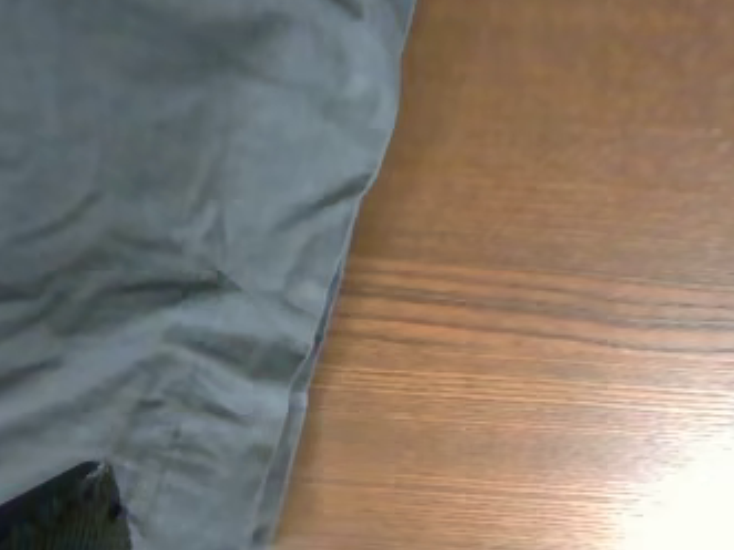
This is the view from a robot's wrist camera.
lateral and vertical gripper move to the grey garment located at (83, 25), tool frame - Left 16.4 centimeters / up 2.8 centimeters
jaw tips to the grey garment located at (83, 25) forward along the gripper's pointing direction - 24.7 centimeters
